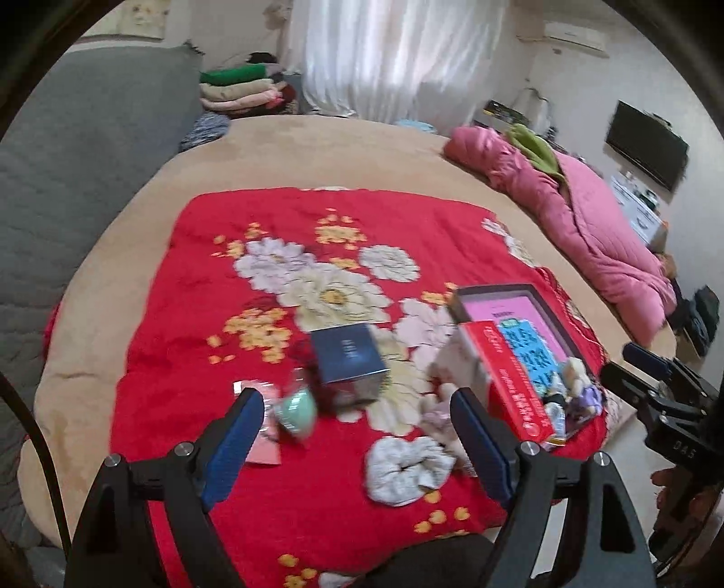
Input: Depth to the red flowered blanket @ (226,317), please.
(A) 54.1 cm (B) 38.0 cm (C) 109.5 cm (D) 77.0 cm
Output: (B) 38.0 cm
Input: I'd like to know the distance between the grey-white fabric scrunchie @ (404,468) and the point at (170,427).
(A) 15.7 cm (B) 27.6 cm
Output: (B) 27.6 cm
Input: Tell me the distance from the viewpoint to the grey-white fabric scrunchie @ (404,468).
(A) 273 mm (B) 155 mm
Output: (A) 273 mm
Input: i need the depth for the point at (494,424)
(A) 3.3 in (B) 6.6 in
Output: (A) 3.3 in
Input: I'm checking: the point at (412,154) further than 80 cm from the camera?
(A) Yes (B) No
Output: (A) Yes
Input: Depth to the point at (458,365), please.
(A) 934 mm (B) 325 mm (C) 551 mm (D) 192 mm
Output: (B) 325 mm
